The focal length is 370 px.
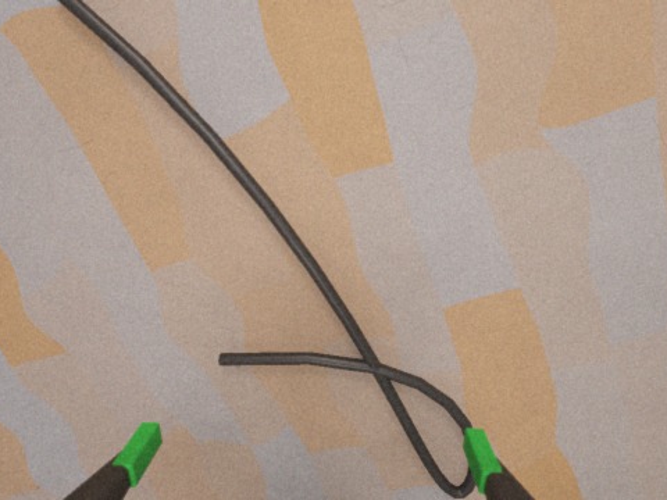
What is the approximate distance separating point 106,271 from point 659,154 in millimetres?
261

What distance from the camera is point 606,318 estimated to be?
0.176 meters

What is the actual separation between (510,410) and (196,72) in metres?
0.228

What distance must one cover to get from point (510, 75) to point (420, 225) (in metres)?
0.071

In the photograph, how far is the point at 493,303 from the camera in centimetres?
17.8

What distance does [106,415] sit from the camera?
8.59 inches

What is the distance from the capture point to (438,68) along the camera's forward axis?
0.148 m

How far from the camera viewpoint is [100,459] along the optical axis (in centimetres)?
22.9

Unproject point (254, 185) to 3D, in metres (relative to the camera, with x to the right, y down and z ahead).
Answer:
(-0.035, -0.029, 0.163)

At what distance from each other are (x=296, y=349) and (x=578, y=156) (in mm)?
161

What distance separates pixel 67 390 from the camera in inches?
8.44

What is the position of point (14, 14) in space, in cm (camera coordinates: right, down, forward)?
(-13.0, -9.7, 15.4)

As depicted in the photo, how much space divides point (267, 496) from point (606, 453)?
202mm

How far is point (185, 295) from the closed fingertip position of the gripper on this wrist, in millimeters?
105

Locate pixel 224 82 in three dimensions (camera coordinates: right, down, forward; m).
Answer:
(-0.046, -0.071, 0.156)

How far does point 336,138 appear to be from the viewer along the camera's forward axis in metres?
0.159

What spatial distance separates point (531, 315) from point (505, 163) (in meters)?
0.078

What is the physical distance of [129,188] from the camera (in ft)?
0.569

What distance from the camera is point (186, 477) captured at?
0.753ft
